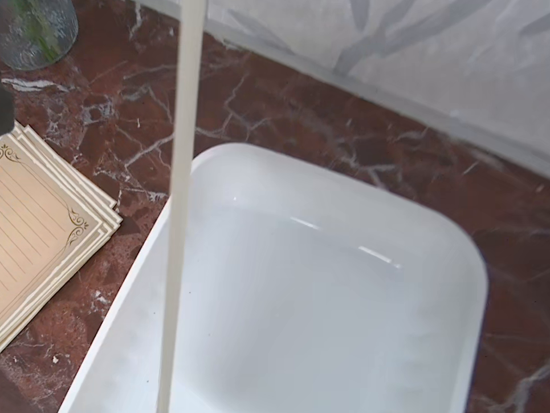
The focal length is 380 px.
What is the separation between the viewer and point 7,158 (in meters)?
0.400

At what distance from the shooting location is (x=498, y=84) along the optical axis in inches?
18.76

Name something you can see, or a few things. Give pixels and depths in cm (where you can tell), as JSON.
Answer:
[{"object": "box floor", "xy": [301, 355], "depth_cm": 36.6}, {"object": "sheet", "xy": [182, 176]}]

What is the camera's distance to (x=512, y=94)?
480 mm

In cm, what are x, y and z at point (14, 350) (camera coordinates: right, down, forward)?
(-25.6, 13.5, 32.2)

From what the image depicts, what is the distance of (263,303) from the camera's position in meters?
0.381

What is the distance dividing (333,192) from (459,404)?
0.551 ft

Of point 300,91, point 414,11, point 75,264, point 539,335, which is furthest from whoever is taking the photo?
point 300,91

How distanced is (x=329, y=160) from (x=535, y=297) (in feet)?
0.692

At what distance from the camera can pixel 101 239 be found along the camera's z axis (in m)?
0.376

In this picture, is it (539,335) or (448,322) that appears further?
(539,335)

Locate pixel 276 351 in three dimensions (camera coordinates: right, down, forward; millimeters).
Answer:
(-2, 124, 364)

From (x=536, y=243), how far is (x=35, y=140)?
0.536 metres

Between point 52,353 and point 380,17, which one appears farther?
point 380,17

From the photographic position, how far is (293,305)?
0.385m

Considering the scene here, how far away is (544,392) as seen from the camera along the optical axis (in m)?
0.396

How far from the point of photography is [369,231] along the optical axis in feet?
1.267

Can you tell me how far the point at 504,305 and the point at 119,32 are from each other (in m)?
0.518
